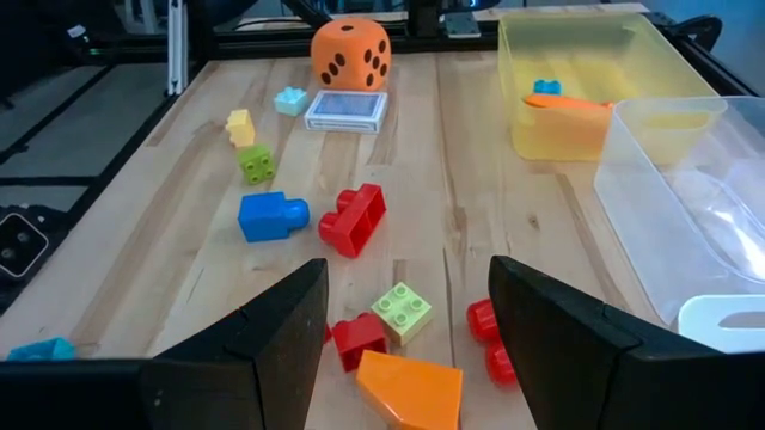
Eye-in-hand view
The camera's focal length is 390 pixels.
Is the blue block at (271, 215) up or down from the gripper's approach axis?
down
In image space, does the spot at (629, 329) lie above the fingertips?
no
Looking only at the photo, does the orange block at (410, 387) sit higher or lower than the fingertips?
lower
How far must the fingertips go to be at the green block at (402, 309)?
roughly 17.7 centimeters
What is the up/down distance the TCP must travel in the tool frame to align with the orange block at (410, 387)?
down by 12.1 centimeters
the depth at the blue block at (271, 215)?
roughly 33.8 centimeters
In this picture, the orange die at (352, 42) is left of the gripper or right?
left
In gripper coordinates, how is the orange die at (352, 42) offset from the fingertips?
left by 4.7 centimeters; up by 8.6 centimeters; forward by 43.0 centimeters
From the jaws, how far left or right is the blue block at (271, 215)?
left by 10.5 centimeters
